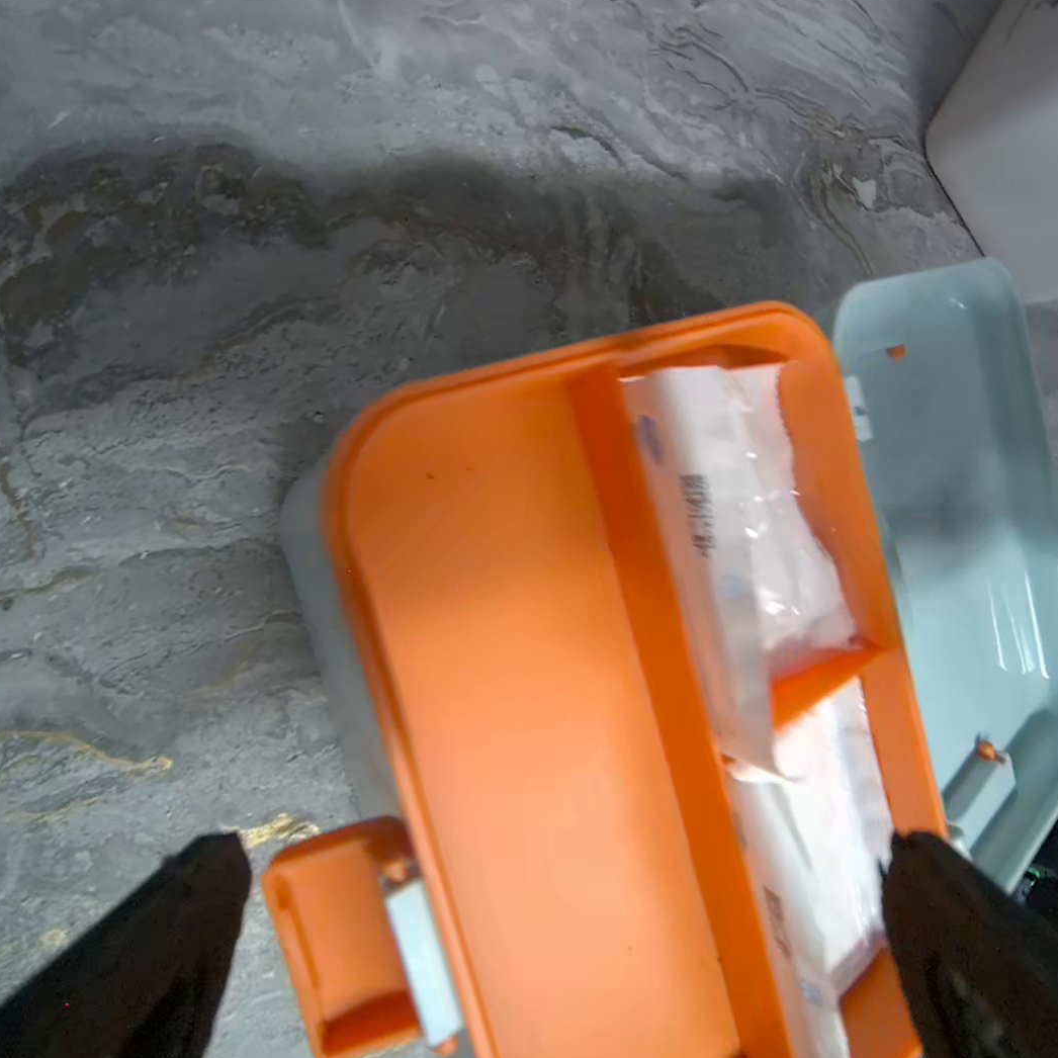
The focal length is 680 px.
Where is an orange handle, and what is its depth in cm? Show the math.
Location: (328, 874)
Edges: (325, 834), (392, 1045)
Apparent size = sqrt((392 - 325)^2 + (1045 - 834)^2) = 221 px
True size: about 4.8 cm
Depth = focal length * true size / apparent size = 680 * 4.8 / 221 = 14.8 cm
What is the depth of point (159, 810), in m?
0.225
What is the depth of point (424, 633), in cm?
16.5
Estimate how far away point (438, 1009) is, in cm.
14.1
